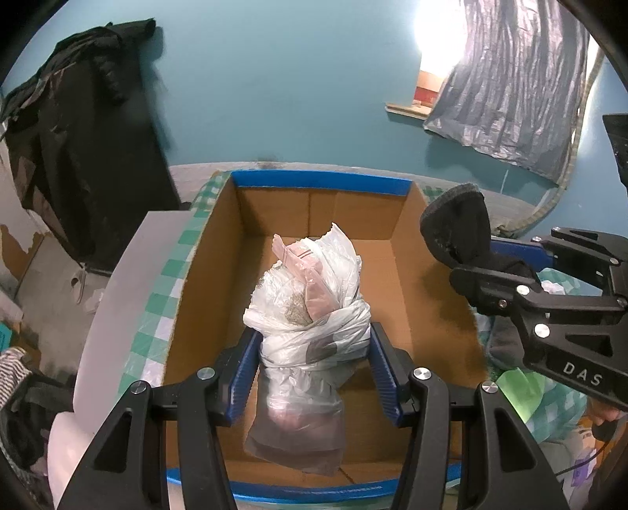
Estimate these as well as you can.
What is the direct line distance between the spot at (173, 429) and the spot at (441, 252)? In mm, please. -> I get 216 mm.
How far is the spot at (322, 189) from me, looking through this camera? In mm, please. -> 281 mm from the camera.
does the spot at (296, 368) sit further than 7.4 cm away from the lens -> yes
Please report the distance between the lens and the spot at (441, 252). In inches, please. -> 5.3 in.
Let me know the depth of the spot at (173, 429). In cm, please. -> Its depth is about 11.7 cm.
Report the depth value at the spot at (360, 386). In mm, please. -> Roughly 227 mm from the viewpoint.
